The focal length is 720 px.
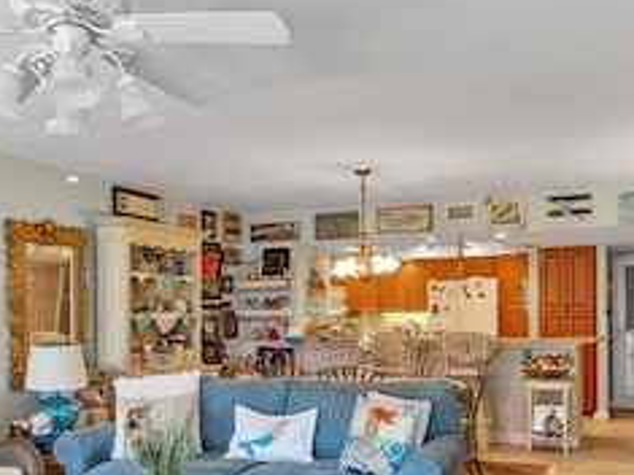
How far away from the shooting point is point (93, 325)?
239 inches

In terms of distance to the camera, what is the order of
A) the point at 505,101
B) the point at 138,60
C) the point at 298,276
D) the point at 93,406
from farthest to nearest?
the point at 298,276
the point at 93,406
the point at 505,101
the point at 138,60

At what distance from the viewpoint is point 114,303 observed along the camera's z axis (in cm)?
606

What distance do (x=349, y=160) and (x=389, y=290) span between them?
170 inches

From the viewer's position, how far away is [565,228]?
6929 millimetres

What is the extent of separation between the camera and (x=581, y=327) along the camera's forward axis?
8728 mm

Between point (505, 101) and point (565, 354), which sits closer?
point (505, 101)

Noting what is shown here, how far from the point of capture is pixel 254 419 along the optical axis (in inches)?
159

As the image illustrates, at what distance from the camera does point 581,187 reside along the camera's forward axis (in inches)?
268

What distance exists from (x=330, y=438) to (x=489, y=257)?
5.58 m

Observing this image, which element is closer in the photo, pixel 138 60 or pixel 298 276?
pixel 138 60

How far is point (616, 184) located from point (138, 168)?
427 centimetres

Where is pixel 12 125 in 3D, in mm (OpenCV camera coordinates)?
(-1901, -671, 4556)

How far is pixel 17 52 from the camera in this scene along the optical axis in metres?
3.22

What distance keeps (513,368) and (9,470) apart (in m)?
4.58

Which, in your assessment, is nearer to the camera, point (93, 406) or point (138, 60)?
point (138, 60)

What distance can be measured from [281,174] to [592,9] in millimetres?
3574

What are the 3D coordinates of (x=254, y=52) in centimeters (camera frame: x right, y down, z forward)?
(-28, -79, 326)

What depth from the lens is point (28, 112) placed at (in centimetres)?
426

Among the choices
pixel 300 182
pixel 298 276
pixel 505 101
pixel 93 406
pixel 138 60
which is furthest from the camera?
pixel 298 276

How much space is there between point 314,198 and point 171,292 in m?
1.78

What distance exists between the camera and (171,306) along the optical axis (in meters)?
6.86

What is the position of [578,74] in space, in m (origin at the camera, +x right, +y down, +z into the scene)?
(1.27, -0.77, 3.60)
